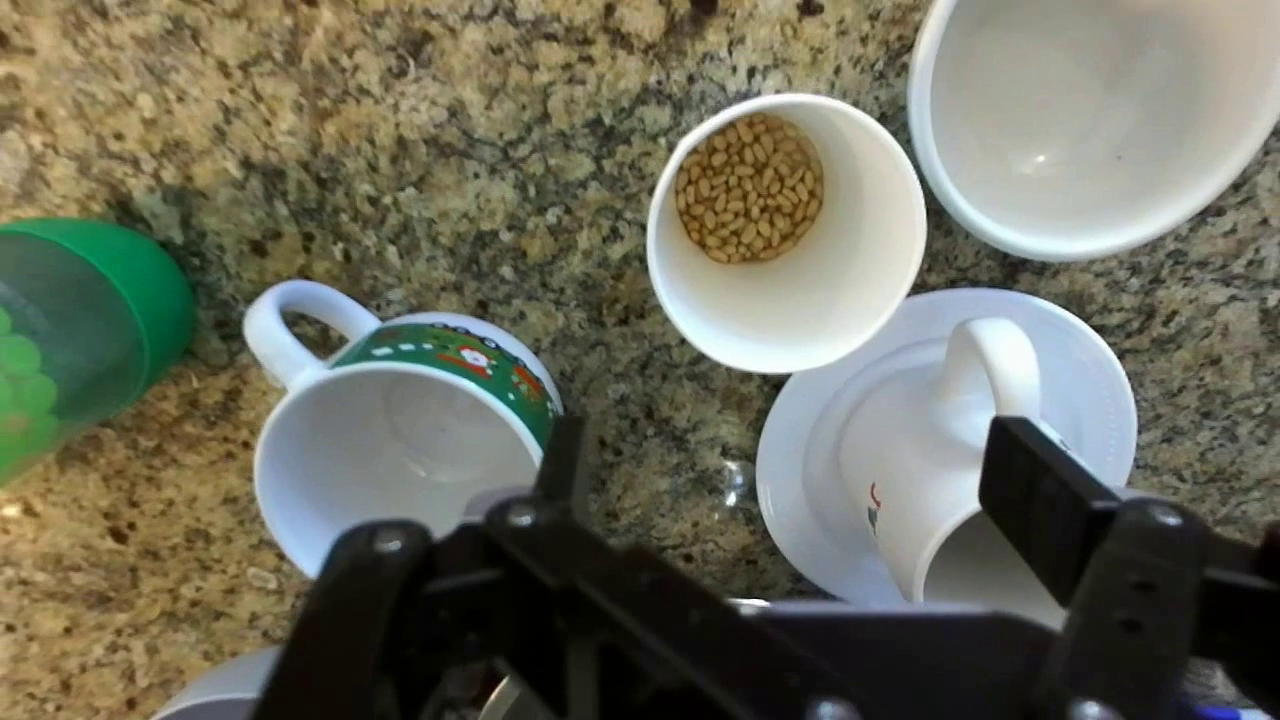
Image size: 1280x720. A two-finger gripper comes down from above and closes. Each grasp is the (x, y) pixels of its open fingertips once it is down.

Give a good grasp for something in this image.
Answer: [[635, 146], [906, 127]]

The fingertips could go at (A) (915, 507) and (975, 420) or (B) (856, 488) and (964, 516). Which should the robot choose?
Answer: B

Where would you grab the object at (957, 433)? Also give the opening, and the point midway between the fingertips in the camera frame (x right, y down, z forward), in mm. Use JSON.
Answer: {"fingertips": [[845, 556], [988, 447]], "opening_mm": 73, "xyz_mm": [110, 58, 299]}

